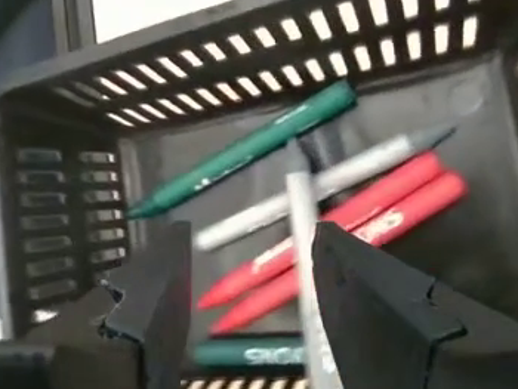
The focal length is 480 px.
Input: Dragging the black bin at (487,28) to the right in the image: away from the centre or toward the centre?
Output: away from the centre
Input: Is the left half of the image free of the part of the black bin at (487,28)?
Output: yes
